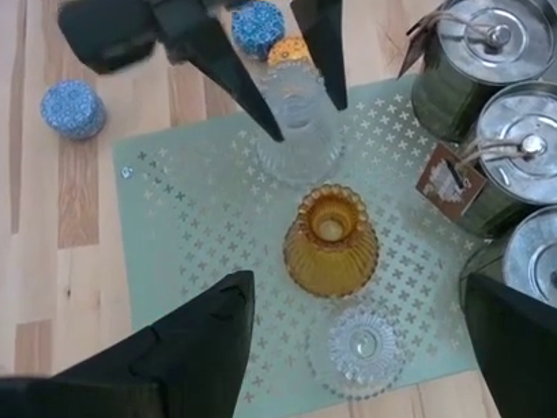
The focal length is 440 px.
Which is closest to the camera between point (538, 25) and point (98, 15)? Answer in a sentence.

Point (98, 15) is closer to the camera.

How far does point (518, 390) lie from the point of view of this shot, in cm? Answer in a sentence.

It's about 7.7 cm away.

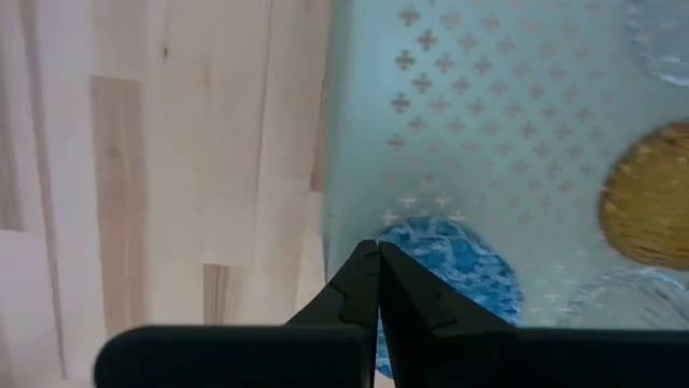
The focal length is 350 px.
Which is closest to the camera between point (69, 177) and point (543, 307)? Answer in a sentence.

Point (543, 307) is closer to the camera.

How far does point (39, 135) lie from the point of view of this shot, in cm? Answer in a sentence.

It's about 27.3 cm away.

